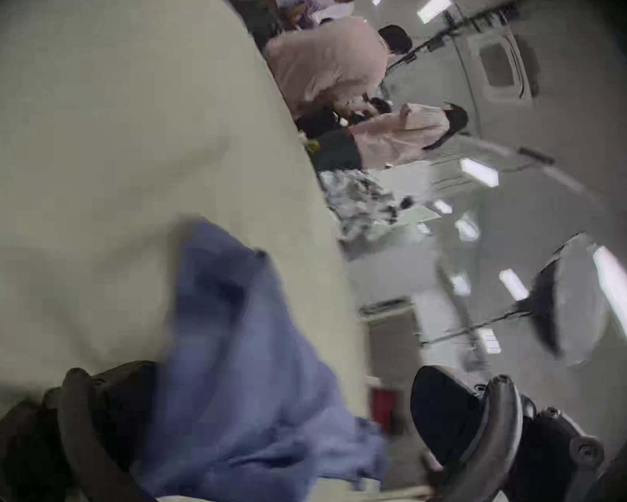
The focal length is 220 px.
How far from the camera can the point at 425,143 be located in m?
1.119

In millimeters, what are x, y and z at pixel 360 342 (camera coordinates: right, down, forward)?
(260, 490, 1121)

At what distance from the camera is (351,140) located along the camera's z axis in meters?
1.152

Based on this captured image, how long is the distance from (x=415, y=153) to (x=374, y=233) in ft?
9.037

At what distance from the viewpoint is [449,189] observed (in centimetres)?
550.8

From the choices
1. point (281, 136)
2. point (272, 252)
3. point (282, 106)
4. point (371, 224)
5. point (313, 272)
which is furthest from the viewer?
point (371, 224)

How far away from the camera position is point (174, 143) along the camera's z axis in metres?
0.127

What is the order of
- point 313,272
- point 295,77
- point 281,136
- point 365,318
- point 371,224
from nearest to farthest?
point 313,272 < point 281,136 < point 295,77 < point 365,318 < point 371,224

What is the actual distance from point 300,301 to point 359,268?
3325 millimetres

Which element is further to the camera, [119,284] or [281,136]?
[281,136]

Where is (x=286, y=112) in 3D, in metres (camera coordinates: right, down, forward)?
(-0.100, -0.568, 0.795)

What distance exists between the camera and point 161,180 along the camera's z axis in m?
0.110

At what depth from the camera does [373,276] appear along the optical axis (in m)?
3.586

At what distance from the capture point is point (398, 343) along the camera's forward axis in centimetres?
126.5

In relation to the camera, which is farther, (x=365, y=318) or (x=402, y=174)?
(x=402, y=174)

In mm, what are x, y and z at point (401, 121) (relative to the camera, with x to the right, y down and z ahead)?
(496, -713, 1049)

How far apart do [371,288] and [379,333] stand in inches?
93.89

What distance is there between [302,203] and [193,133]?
39.3 centimetres

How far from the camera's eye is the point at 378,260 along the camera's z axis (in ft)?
11.374

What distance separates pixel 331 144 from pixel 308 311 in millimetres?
1110

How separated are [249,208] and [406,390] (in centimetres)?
126.1

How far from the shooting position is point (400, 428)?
0.781 m
